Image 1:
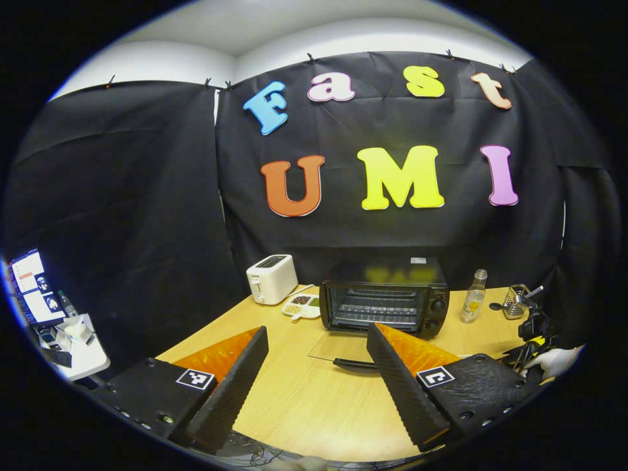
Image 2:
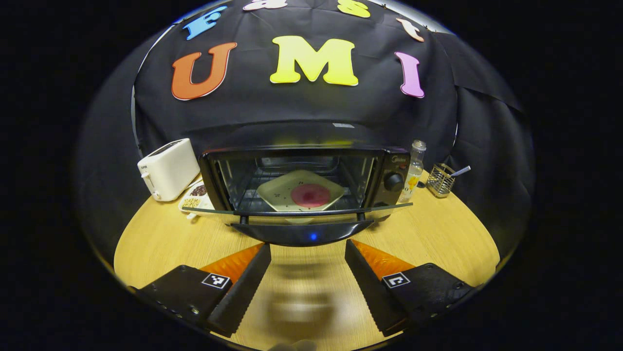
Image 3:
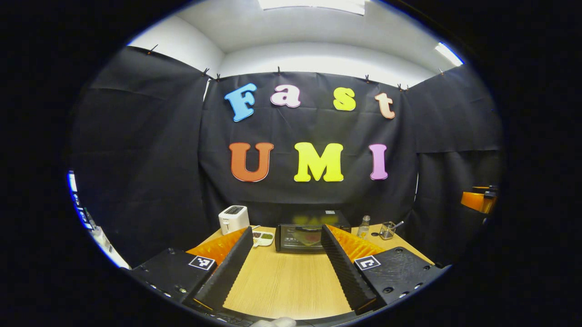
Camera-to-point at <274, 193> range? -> 0.933 m.
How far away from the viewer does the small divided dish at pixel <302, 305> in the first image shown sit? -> 0.674 m.
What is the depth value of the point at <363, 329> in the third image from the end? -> 0.498 m.
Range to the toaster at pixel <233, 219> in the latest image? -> 0.655 m.
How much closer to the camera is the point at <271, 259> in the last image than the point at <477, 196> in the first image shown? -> 0.123 m.
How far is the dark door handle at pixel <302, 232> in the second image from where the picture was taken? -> 0.129 m.
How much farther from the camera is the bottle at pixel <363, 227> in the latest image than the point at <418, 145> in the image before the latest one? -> 0.301 m.
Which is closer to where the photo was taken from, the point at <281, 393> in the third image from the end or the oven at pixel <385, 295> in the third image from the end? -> The point at <281, 393> in the third image from the end.
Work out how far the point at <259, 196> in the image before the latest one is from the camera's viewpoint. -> 0.307 m.
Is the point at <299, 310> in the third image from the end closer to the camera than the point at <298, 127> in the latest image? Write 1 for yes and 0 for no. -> 1
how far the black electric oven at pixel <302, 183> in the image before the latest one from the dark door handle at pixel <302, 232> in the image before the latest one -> 0.210 m.
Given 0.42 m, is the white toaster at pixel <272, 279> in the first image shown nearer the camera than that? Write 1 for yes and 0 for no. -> 0
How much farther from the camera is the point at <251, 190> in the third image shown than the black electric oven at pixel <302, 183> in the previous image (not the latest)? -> 0.591 m.
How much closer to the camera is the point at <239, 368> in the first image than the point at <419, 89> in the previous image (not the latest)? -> 0.398 m.
